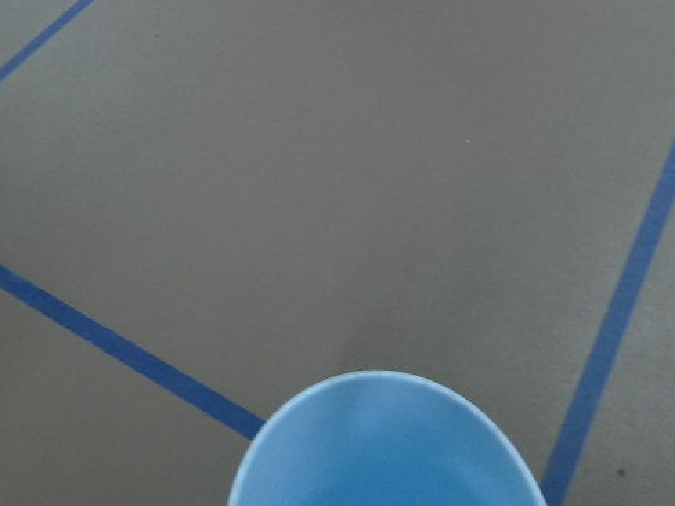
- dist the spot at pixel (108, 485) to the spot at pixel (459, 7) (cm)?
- approx. 34.3 centimetres
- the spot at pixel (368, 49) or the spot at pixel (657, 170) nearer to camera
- the spot at pixel (657, 170)
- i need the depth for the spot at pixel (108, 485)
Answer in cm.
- approx. 26.9 centimetres
